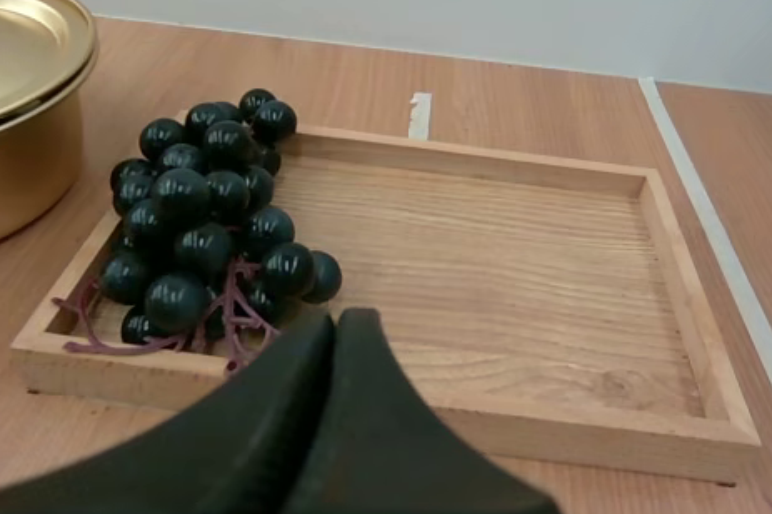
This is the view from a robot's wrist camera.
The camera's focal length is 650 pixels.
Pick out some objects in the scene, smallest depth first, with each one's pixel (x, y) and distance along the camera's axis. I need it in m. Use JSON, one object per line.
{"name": "dark grape bunch", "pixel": [202, 254], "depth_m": 0.231}
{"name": "wooden tray", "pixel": [544, 307], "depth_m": 0.281}

